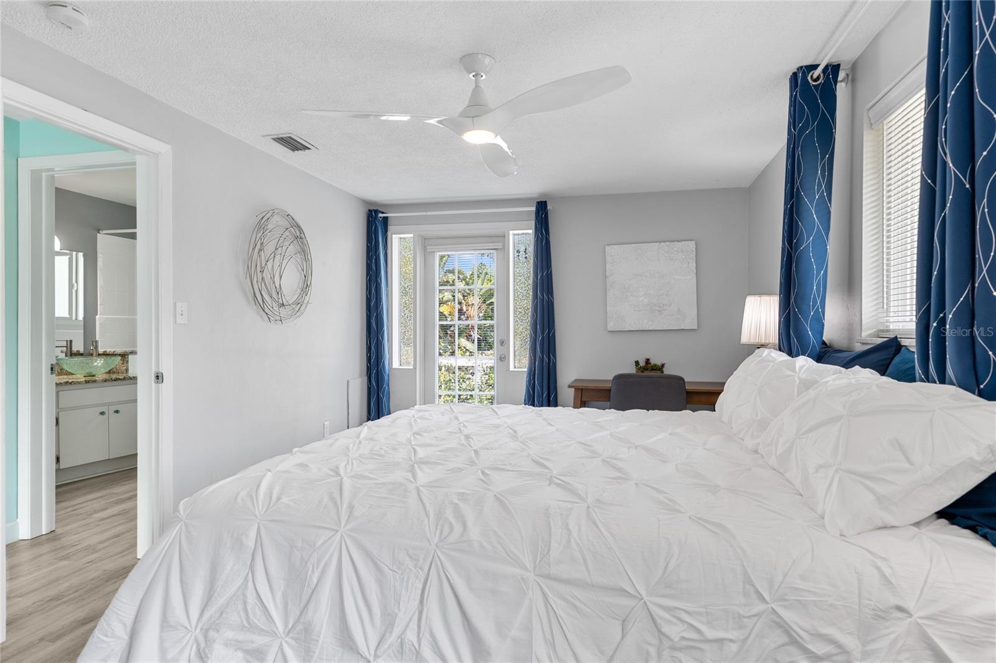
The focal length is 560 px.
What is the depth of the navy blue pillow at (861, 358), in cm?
208.6
